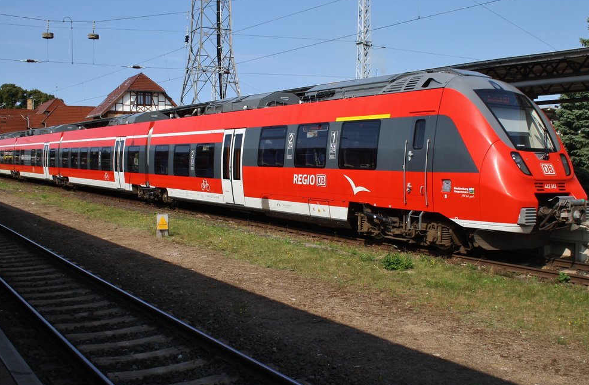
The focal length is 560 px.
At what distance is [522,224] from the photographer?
9.44 meters

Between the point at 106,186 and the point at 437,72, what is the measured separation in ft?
61.0

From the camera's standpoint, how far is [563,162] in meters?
10.6

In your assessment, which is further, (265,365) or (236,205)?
(236,205)

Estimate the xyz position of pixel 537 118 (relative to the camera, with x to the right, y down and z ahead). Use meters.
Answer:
(4.70, -1.43, 10.83)

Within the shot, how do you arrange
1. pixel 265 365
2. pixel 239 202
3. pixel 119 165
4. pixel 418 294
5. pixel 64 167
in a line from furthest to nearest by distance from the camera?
pixel 64 167 > pixel 119 165 > pixel 239 202 > pixel 418 294 > pixel 265 365

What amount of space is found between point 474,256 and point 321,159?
4.05 metres

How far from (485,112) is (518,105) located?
1.16 metres

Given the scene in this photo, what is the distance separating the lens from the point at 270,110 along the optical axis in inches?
597

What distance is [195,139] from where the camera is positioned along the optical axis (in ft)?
60.7

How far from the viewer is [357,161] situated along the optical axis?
39.8 ft

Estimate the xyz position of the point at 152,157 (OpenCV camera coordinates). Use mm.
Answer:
(-5376, -1310, 21289)

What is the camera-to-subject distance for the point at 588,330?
22.7 ft

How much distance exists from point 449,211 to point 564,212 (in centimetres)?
196

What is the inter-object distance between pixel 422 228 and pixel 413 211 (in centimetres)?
46

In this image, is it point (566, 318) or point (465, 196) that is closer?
point (566, 318)

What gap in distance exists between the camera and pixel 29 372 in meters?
5.05

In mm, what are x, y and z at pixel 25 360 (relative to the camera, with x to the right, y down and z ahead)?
(-2848, 1779, 5952)

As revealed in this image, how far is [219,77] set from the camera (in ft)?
101

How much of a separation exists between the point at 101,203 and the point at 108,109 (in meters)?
41.9

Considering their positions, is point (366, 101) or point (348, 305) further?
point (366, 101)

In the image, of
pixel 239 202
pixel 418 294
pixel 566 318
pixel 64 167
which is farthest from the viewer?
pixel 64 167

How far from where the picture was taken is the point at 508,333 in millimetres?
6926
